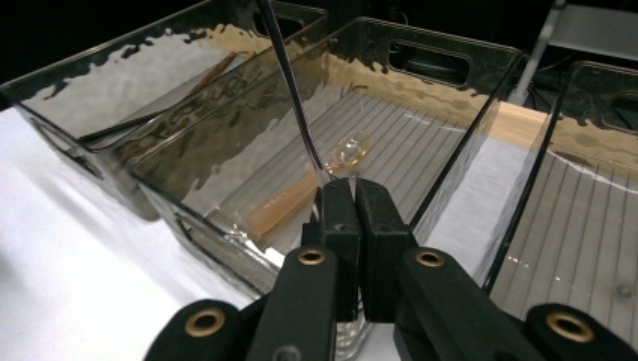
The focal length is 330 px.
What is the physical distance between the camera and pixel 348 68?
0.343 meters

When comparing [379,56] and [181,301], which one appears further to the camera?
[379,56]

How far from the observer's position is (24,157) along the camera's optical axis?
0.320 m

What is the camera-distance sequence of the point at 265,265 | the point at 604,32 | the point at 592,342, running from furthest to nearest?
the point at 604,32 → the point at 265,265 → the point at 592,342

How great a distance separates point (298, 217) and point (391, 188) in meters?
0.078

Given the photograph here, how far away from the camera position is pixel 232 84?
0.264 metres

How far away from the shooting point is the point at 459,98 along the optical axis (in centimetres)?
30.6

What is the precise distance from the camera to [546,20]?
1197mm

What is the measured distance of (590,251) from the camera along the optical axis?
0.214 m

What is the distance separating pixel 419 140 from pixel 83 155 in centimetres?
26.4

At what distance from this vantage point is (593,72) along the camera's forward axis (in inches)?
9.51

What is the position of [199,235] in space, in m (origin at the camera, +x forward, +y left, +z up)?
(0.191, 0.070, -0.031)

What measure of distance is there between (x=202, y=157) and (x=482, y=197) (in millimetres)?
212

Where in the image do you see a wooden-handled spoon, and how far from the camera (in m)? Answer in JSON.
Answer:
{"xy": [349, 151], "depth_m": 0.294}

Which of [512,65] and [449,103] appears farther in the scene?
[449,103]

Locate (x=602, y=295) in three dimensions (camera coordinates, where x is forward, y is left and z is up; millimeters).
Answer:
(195, -171, -68)

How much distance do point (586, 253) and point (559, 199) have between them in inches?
1.82

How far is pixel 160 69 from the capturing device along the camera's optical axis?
36.8cm
